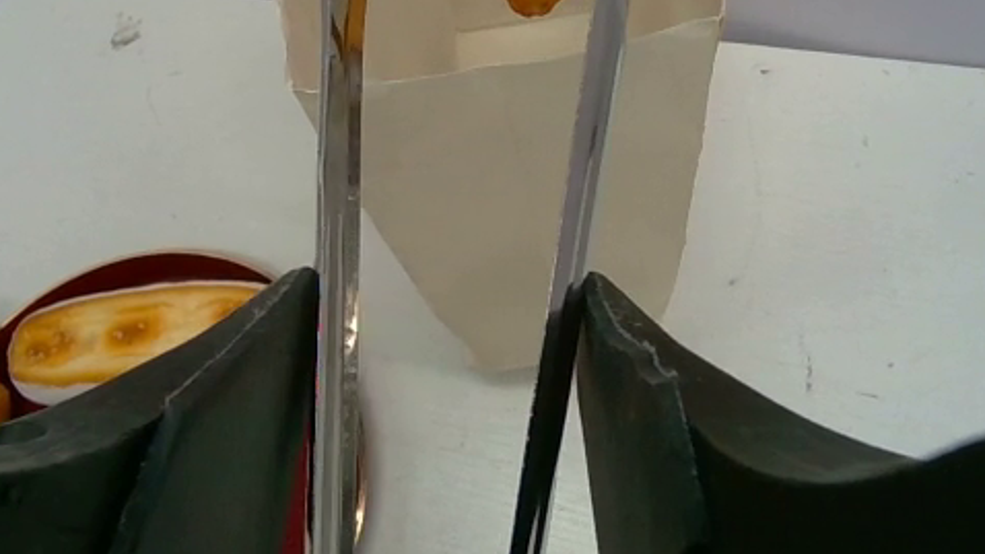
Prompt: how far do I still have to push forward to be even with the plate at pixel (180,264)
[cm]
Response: 22.2 centimetres.

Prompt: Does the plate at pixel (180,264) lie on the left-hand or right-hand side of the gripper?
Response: Left.

